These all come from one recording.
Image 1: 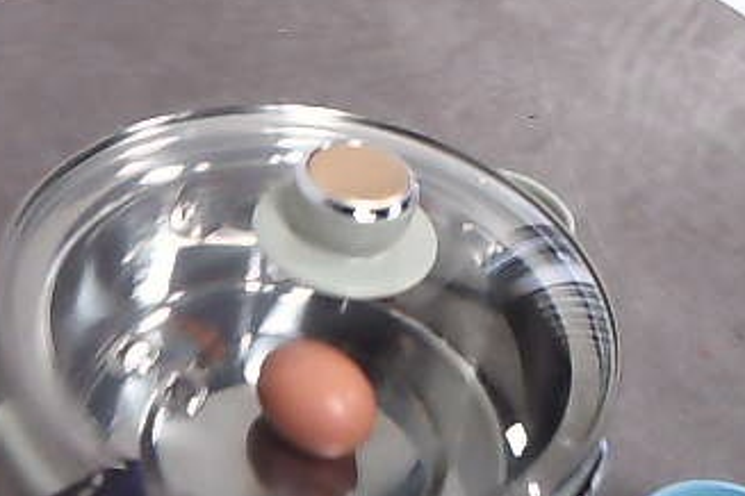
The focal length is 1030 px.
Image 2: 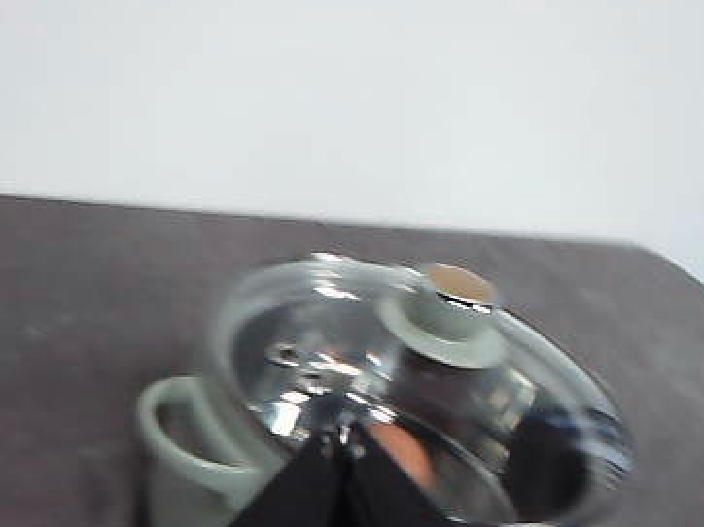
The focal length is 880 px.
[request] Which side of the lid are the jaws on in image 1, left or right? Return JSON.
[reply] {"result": "right"}
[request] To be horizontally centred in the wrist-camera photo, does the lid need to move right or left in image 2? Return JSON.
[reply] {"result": "left"}
